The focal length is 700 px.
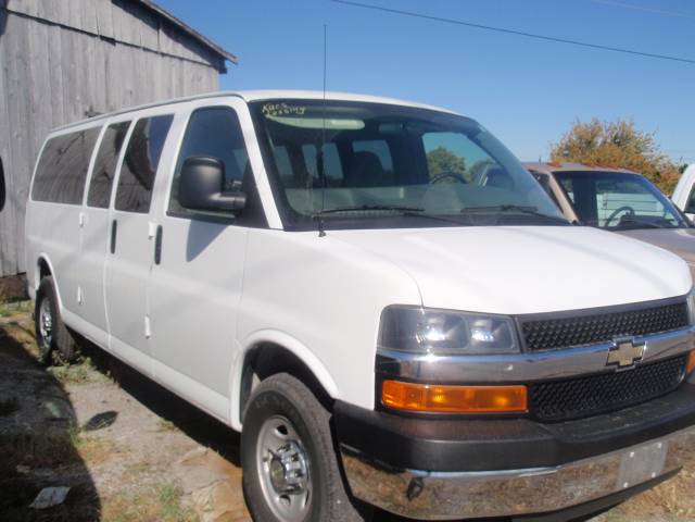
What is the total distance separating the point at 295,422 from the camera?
9.48 ft

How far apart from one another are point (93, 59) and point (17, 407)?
6.26m

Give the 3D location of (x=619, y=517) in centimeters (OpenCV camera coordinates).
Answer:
(137, 129, 355)

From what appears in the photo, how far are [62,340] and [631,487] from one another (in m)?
4.85

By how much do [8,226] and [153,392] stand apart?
4692 mm

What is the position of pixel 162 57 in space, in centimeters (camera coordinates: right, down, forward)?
(-283, -311, 1077)

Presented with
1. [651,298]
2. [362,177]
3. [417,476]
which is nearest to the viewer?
[417,476]

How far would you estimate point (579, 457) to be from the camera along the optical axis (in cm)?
253

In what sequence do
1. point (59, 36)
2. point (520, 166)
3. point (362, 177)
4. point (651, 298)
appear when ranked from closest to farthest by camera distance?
point (651, 298) < point (362, 177) < point (520, 166) < point (59, 36)

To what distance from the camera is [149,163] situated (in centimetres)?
444

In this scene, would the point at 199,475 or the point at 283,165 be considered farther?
the point at 199,475

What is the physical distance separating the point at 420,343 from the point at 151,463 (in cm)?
240

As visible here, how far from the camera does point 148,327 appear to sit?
165 inches

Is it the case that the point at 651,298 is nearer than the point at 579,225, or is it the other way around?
the point at 651,298

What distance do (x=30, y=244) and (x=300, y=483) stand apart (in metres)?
4.74

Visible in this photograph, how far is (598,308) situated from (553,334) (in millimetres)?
243

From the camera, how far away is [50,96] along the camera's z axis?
9391 millimetres

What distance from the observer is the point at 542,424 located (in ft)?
8.41

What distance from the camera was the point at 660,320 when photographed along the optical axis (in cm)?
295

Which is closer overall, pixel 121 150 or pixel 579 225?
pixel 579 225

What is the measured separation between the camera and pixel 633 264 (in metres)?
3.04

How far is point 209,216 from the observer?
3682mm

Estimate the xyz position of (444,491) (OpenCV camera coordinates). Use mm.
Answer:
(332, 785, 2406)
